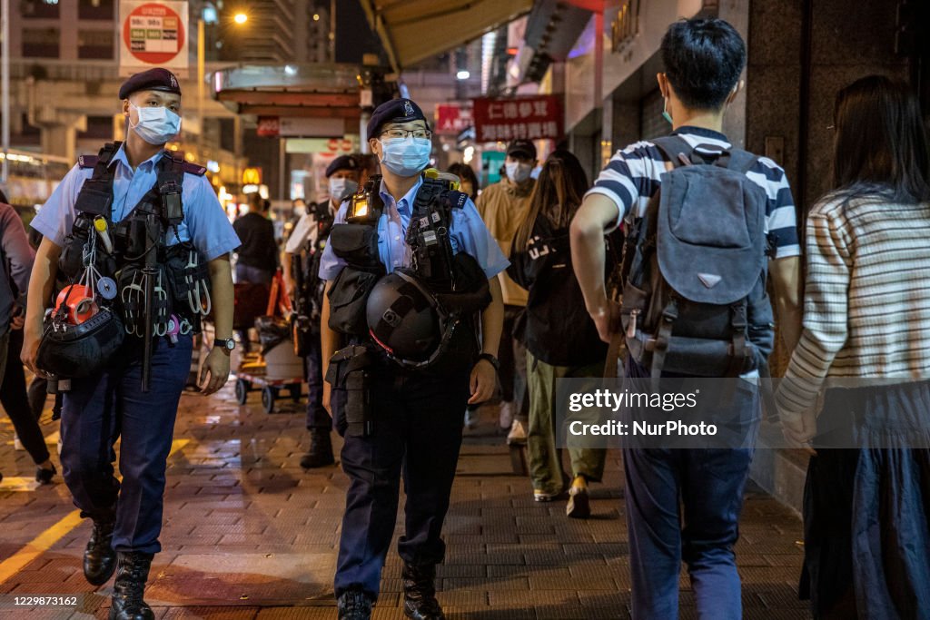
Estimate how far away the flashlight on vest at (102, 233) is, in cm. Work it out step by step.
Edge pixels: (98, 216), (109, 253)
Physical span ≈ 15.4 cm
Span in the image = sqrt((109 - 98)^2 + (253 - 216)^2) = 39 px
Focal length ≈ 1050 px
Distance from the camera = focal length * physical span / span in the image = 1050 * 15.4 / 39 = 414.6 cm
